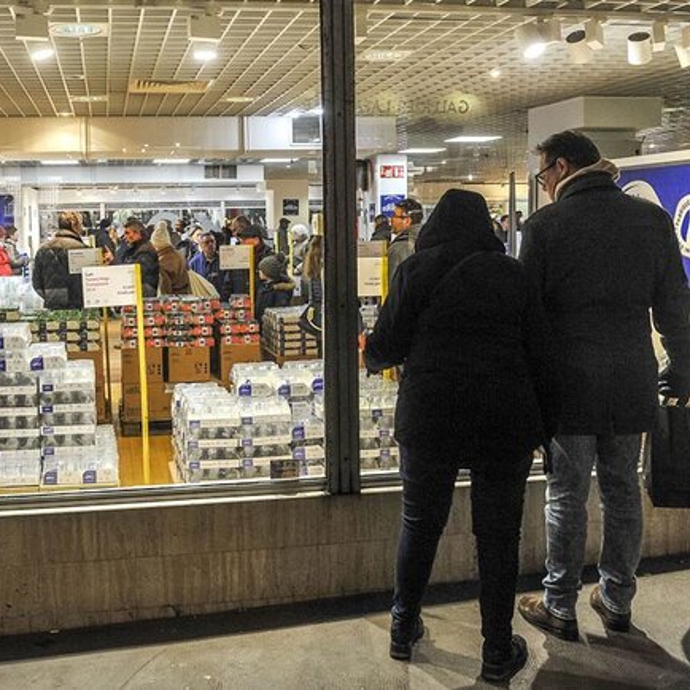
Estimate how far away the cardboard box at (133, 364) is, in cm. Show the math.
Opposite edges: (120, 366), (162, 366)
Physical span ≈ 31.8 cm
Apparent span = 162 - 120 = 42 px
Focal length ≈ 980 px
Distance from the camera = focal length * physical span / apparent span = 980 * 31.8 / 42 = 742.0 cm
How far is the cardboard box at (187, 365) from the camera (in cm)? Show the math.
Opposite edges: (163, 357), (211, 357)
Physical span ≈ 36.6 cm
Apparent span = 211 - 163 = 48 px
Distance from the camera = focal length * physical span / apparent span = 980 * 36.6 / 48 = 747.2 cm
